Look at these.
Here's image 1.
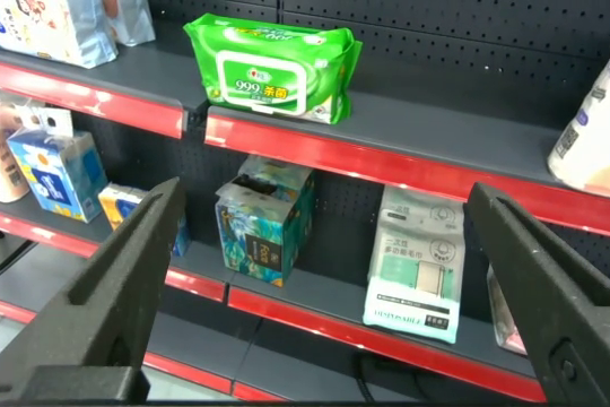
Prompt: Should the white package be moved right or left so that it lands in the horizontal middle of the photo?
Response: left

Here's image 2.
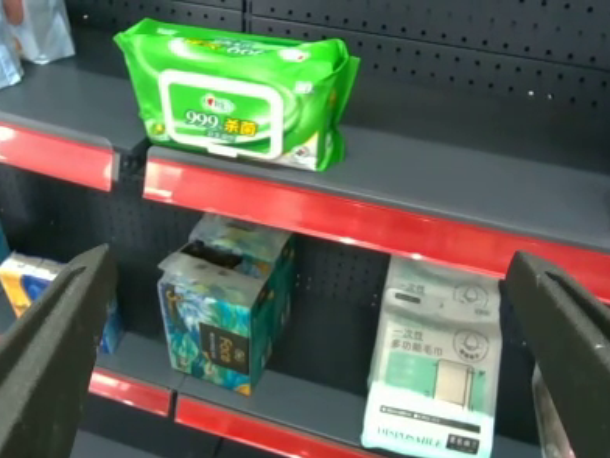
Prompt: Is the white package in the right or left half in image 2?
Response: left

